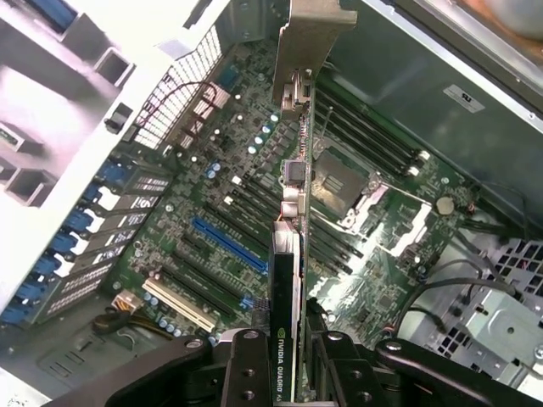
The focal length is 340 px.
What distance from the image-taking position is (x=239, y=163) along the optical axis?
1.172 ft

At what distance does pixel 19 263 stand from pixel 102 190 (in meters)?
0.070

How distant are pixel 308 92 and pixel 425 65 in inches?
5.42

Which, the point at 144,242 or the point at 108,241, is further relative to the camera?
the point at 144,242

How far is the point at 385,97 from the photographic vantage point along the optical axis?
0.325 meters

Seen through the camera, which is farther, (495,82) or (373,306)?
(373,306)

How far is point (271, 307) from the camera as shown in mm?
131

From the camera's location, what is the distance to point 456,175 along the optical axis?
1.195ft

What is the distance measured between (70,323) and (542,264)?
0.446 m

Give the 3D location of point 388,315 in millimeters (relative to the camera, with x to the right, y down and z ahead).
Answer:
(129, 120, 366)

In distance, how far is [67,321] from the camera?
11.26 inches

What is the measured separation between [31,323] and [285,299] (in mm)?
226

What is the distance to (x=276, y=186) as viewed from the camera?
358mm

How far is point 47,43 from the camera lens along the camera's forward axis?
360 millimetres

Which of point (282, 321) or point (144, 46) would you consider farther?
point (144, 46)

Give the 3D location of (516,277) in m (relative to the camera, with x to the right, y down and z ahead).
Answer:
(0.254, 0.073, 0.342)

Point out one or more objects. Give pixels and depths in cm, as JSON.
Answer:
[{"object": "CPU socket", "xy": [338, 183], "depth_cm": 35.9}, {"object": "gpu", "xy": [286, 279], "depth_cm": 12.9}]

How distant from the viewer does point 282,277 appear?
0.129 metres
